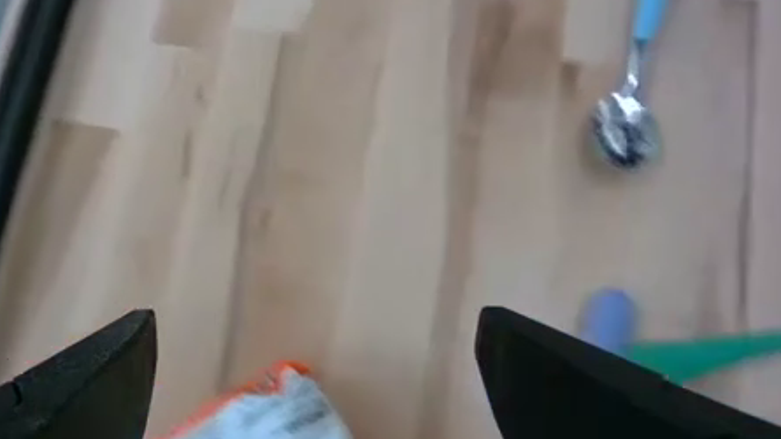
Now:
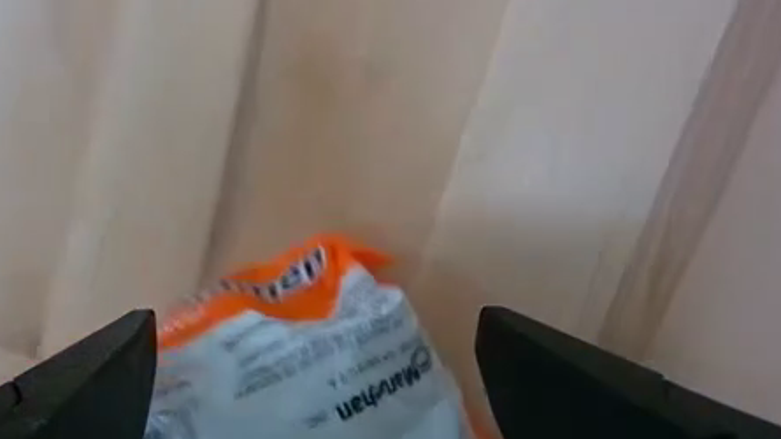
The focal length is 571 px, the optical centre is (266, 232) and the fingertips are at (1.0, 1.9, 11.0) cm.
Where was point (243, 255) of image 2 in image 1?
[240, 375]
